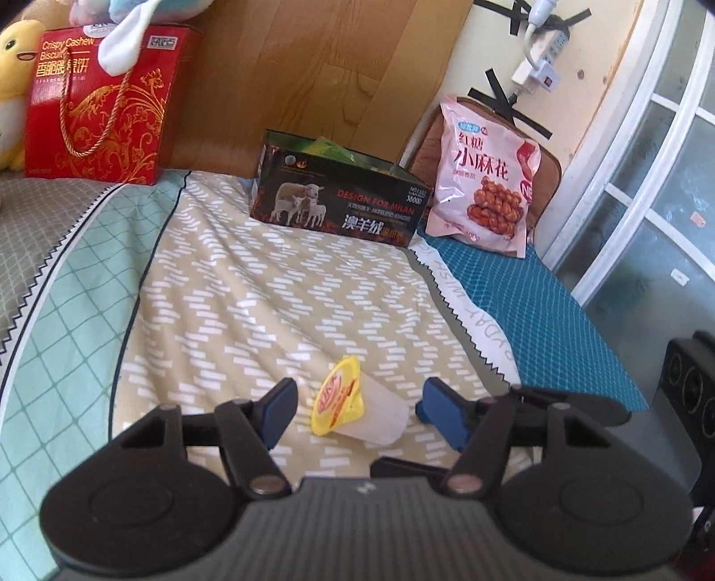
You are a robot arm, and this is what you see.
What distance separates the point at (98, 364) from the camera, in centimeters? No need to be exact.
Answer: 14 centimeters
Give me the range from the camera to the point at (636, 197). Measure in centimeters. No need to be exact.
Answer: 47 centimeters
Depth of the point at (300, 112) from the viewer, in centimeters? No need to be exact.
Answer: 42 centimeters
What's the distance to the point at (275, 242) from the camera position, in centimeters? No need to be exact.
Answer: 31 centimeters
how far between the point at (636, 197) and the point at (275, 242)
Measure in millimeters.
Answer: 661 millimeters
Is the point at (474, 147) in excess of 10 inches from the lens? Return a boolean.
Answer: True
